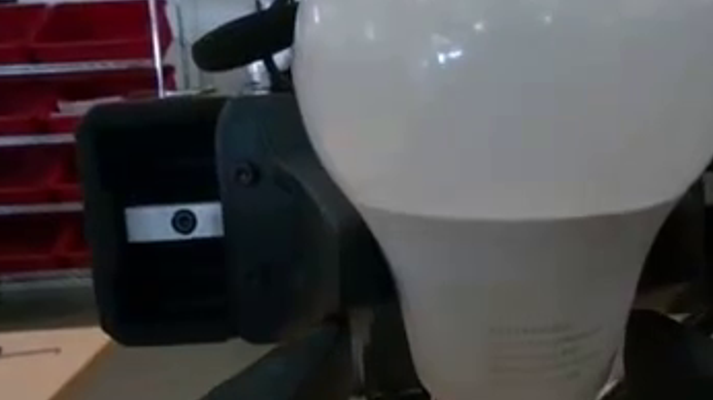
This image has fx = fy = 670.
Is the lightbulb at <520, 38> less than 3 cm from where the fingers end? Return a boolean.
false

